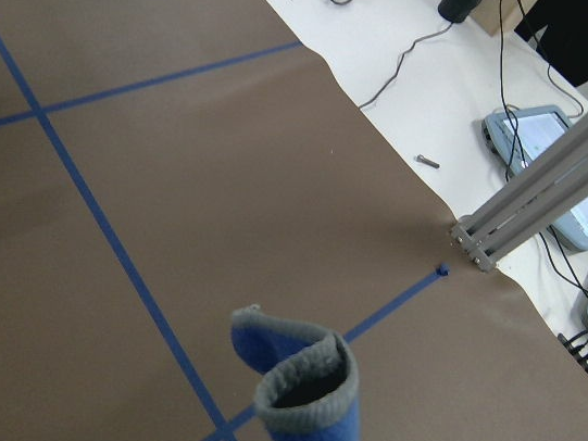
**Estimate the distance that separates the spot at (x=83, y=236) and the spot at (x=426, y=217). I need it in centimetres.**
Straight line: 42 centimetres.

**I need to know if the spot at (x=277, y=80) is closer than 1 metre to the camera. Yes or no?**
Yes

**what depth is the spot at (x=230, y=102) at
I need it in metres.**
It's about 0.67 metres away.

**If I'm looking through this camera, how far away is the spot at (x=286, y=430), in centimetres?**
About 14 centimetres.

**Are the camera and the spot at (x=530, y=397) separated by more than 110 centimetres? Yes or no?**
No

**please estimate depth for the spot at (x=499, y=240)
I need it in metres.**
About 0.61 metres from the camera.

